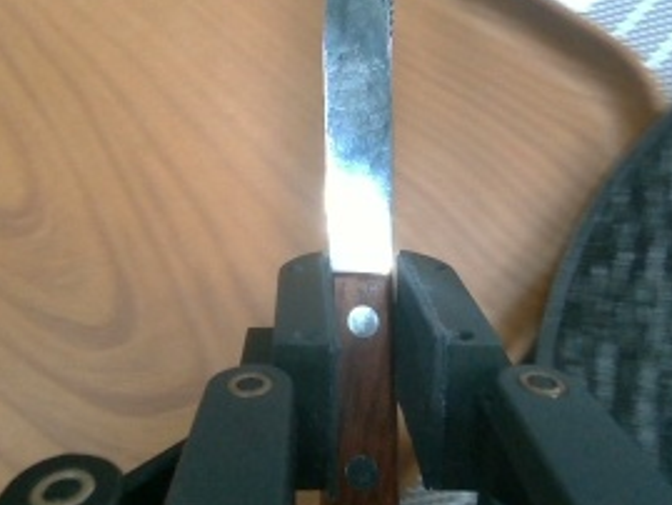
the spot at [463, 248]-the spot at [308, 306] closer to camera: the spot at [308, 306]
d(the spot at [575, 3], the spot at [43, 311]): 0.18 m
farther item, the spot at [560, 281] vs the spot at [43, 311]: the spot at [43, 311]
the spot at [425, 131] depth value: 0.15 m
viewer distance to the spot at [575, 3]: 0.17 m
